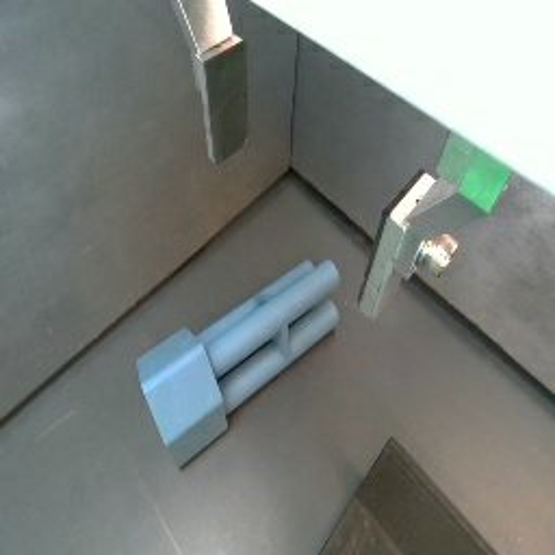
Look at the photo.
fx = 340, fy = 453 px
| distance from camera to point (124,356) | 282 mm. |
| Euclidean distance point (430,170) to point (458,241) | 53 mm. |
| farther from viewpoint point (430,170) vs point (155,350) | Point (430,170). |
| viewer distance to point (458,241) | 287 mm. |
| point (124,356)–point (380,417) distance | 209 mm. |
| depth of point (265,176) | 356 mm. |
| point (265,508) depth from viewpoint | 230 mm. |
